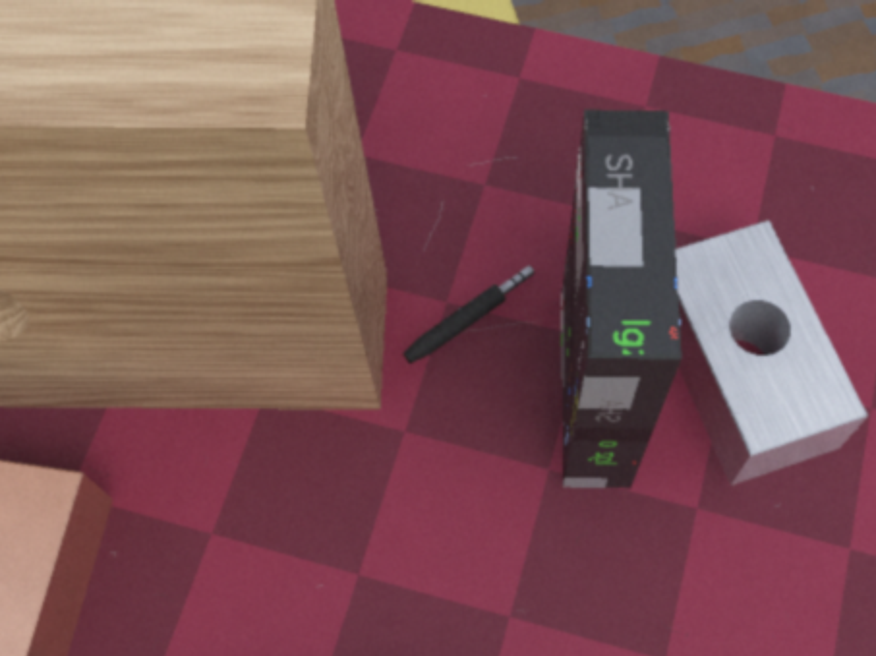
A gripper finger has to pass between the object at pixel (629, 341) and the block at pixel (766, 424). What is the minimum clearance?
0.3 inches
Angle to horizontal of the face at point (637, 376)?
90 degrees
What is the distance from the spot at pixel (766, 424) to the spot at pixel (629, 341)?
3.5 inches
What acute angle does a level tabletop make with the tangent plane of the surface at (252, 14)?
0 degrees
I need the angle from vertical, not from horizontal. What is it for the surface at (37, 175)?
0 degrees
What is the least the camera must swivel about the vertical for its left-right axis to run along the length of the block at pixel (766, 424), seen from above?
72 degrees
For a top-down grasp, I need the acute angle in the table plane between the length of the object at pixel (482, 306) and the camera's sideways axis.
37 degrees
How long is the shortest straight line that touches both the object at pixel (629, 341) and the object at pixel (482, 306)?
0.4 inches
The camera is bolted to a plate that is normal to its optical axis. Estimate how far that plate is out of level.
25 degrees
